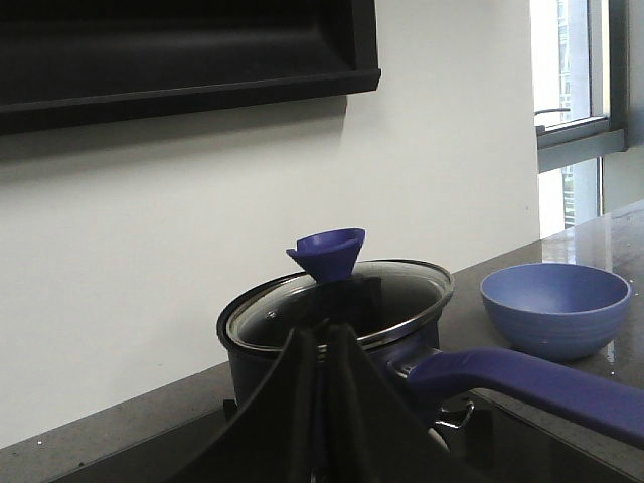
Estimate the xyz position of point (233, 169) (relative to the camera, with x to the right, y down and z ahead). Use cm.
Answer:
(-10.5, -6.1, 58.7)

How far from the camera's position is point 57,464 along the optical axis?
1.532ft

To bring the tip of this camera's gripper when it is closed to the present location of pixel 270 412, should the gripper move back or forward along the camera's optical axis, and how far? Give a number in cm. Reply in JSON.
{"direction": "back", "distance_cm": 4.0}

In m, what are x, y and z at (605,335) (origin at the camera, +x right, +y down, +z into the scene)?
(0.266, 0.107, 0.471)

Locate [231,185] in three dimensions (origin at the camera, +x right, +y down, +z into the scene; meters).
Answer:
(-0.108, -0.042, 0.588)

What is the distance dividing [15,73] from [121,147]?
0.117 m

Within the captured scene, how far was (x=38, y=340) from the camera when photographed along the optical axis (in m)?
0.505

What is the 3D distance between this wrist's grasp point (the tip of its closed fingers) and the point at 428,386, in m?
0.190

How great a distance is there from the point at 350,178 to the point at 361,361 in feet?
1.917

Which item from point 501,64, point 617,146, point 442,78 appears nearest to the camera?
point 442,78

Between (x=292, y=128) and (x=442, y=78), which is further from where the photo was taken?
(x=442, y=78)

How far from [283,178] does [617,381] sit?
41.3cm

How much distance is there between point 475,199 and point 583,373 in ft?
1.933

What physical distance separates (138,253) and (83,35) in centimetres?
22.2

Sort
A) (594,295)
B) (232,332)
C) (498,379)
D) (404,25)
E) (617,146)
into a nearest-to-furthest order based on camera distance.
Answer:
(498,379)
(232,332)
(594,295)
(404,25)
(617,146)

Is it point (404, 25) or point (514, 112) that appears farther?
point (514, 112)

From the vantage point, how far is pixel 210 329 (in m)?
0.602

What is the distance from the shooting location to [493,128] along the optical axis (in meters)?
0.795

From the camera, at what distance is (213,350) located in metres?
0.608

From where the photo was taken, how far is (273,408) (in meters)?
0.078

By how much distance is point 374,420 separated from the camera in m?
0.075

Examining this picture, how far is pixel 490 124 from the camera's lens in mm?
790

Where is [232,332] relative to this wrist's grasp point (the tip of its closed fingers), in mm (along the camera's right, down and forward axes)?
(-63, 45, 233)

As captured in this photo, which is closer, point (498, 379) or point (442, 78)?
point (498, 379)

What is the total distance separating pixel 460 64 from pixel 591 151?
915 mm

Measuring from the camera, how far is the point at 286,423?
0.074 metres

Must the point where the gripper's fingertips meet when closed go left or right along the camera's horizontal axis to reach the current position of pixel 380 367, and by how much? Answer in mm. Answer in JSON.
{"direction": "right", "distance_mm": 35}
